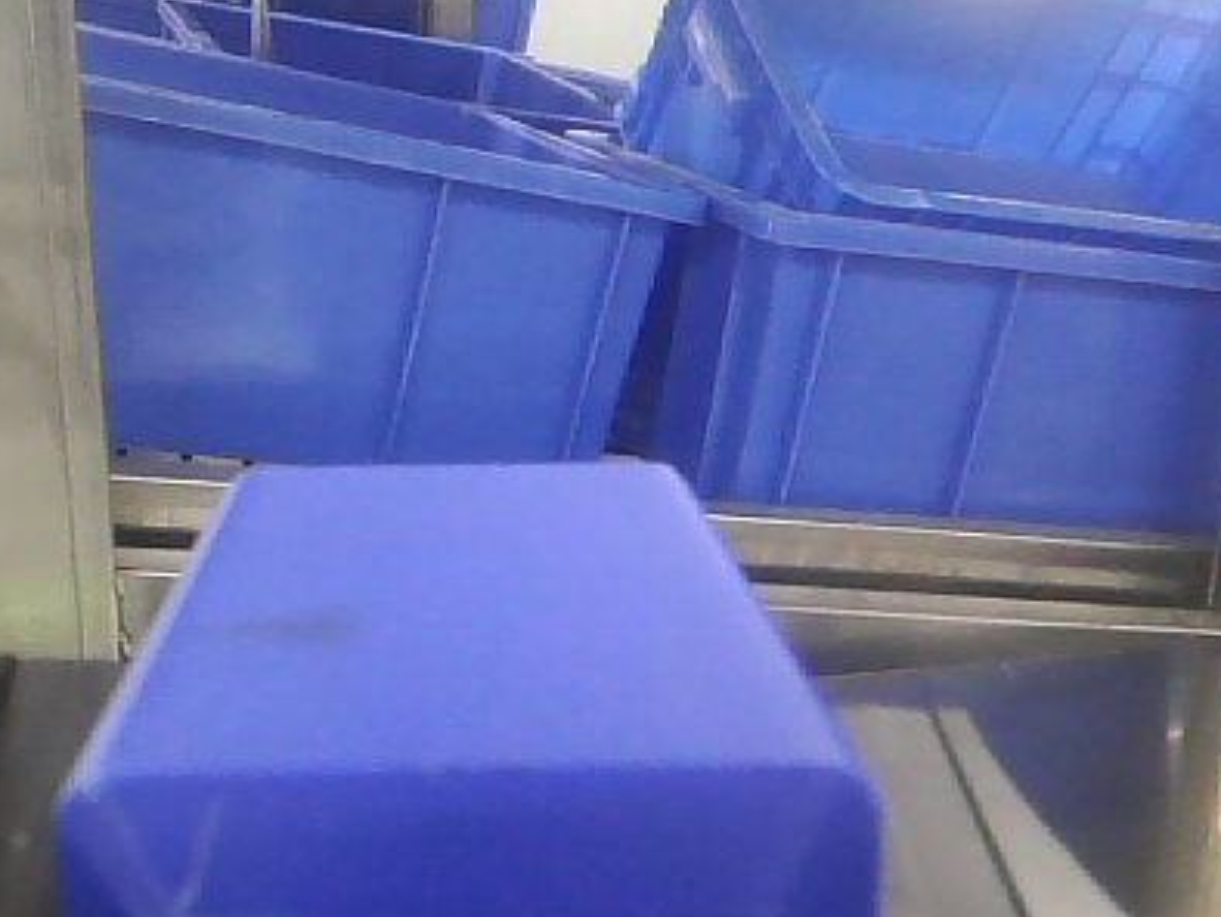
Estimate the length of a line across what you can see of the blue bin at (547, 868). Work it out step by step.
True size ~ 4.1 cm
Endpoints: (60, 868), (878, 868)
Size in pixels = 878 - 60 = 818 px
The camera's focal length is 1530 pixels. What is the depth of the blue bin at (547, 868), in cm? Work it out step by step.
Depth = focal length * true size / size in pixels = 1530 * 4.1 / 818 = 7.7 cm
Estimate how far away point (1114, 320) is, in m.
0.785
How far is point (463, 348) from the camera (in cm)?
76.6
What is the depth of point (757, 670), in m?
0.084
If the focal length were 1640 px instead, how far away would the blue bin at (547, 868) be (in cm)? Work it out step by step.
Depth = focal length * true size / size in pixels = 1640 * 4.1 / 818 = 8.2 cm
